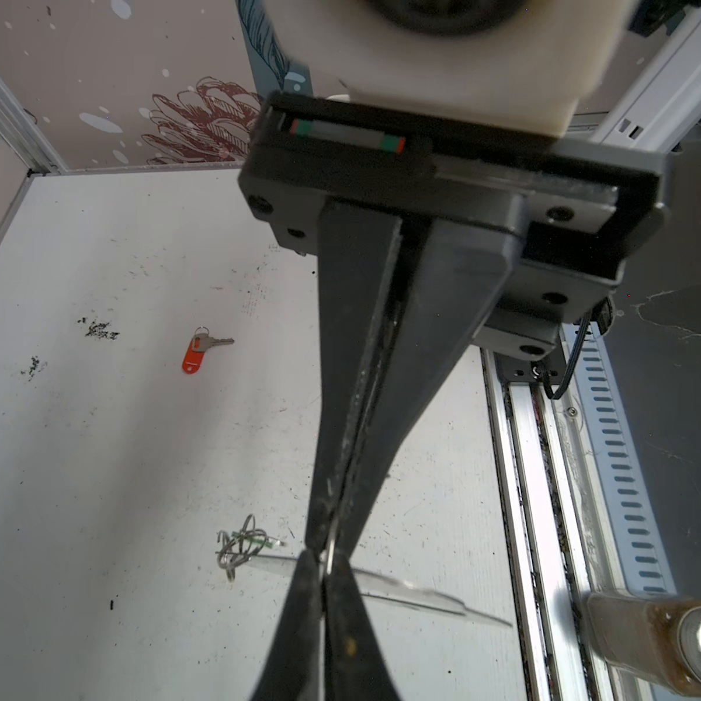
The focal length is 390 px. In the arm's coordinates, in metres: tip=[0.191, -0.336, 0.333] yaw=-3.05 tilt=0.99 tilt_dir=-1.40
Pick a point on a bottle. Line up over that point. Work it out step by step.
Bottle: pixel (686, 646)
Where the gripper would land: (356, 579)
Gap right in the image ≈ 0.205 m
Gap up in the image ≈ -0.038 m
Image right, in the arm's axes = (cos(yaw), sin(yaw)) = (cos(-3.05), sin(-3.05)) = (-0.996, -0.091)
Image up, in the arm's axes = (-sin(yaw), cos(yaw)) = (0.091, -0.996)
Move = gap right · image right + gap up · image up = 0.205 · (-0.996, -0.091) + (-0.038) · (0.091, -0.996) = (-0.208, 0.019) m
New position = tip + move = (0.191, -0.336) + (-0.208, 0.019) = (-0.017, -0.317) m
Length of the move = √((-0.208)² + 0.019²) = 0.209 m
Lined up to begin with (within 0.02 m)? 0.209 ≥ 0.02, so no
